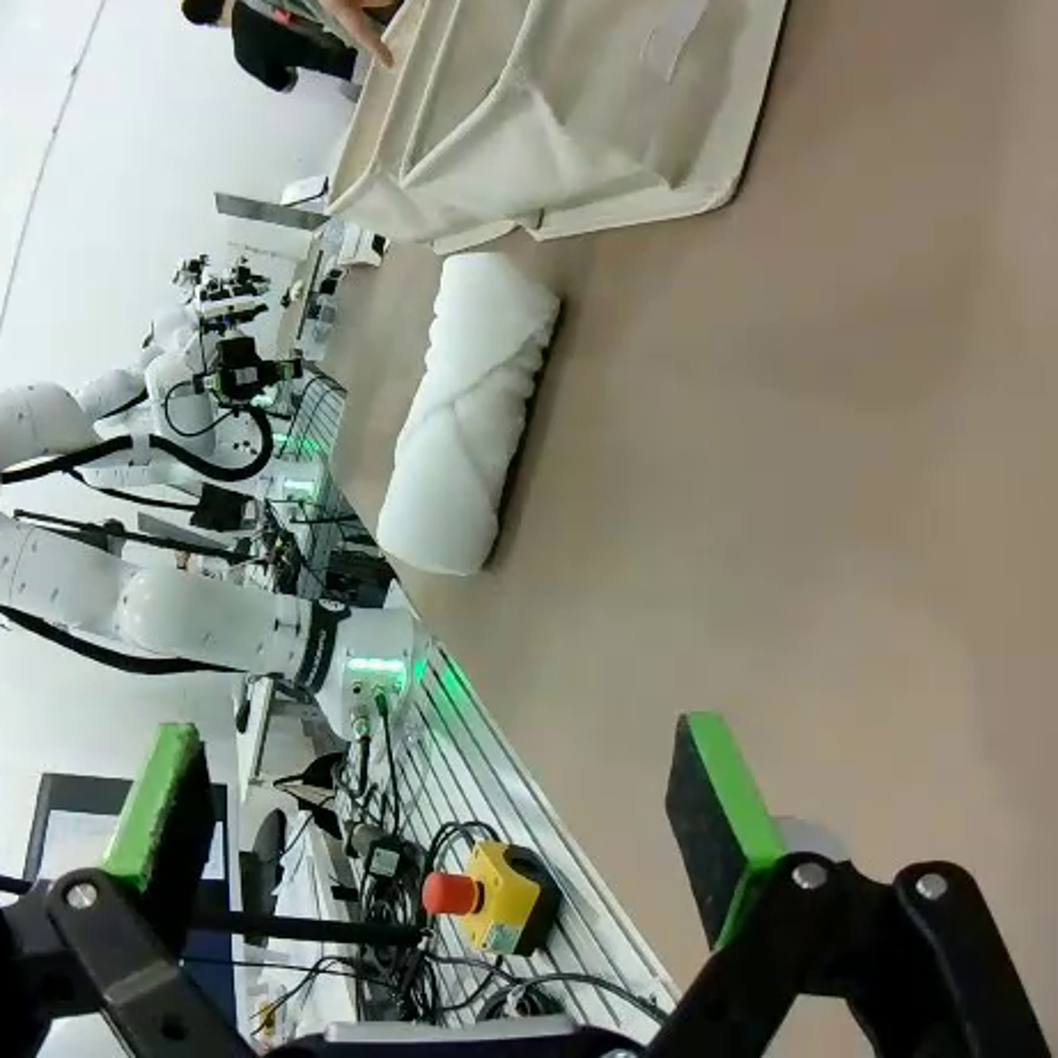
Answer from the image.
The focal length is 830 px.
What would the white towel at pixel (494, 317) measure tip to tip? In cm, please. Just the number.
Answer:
20.9
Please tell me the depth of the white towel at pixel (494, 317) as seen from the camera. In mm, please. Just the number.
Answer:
517
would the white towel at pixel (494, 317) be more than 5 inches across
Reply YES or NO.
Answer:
NO.
